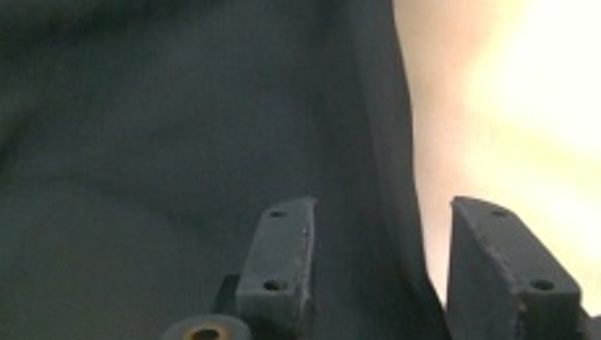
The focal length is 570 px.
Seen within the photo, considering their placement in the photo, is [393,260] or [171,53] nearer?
[393,260]

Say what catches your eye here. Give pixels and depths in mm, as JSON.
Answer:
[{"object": "hem", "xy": [395, 289], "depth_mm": 133}]

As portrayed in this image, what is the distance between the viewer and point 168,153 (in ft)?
0.585

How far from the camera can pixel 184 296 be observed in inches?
6.15

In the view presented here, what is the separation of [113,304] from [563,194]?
0.420 ft

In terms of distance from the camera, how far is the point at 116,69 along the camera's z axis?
0.198m

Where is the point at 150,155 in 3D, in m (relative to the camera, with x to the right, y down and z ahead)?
(-0.046, -0.004, 0.179)

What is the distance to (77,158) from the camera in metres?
0.185

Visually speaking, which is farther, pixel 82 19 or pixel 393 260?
pixel 82 19

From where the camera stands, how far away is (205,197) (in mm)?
170

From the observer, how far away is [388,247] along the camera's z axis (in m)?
0.143

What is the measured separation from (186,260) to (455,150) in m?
0.084

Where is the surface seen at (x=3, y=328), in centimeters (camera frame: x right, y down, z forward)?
(-8.3, 4.4, 16.0)

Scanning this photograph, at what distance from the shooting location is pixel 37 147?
0.626 feet

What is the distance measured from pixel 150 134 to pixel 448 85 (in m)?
0.095

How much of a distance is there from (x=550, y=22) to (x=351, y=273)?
110 mm

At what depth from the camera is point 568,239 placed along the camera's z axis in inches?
5.63
